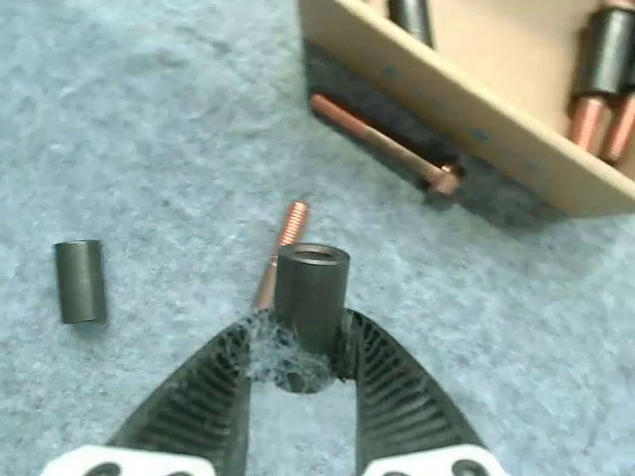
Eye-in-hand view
Question: Determine the distance from the sleeve at (312, 282) to the point at (406, 268).
1: 7 centimetres 2: 10 centimetres
Answer: 2

Question: whether the sleeve at (312, 282) is farther from the viewer than the point at (223, 32)
1: Yes 2: No
Answer: 2

Question: Quick one: depth of the point at (48, 393)?
1: 10 centimetres 2: 20 centimetres
Answer: 2

Question: In this picture, how far from the camera is the point at (560, 313)?
1: 20 centimetres 2: 5 centimetres 3: 10 centimetres
Answer: 1

Question: Next, the distance between the point at (121, 30) and the point at (223, 32).
1: 9 centimetres 2: 5 centimetres 3: 2 centimetres 4: 17 centimetres
Answer: 2

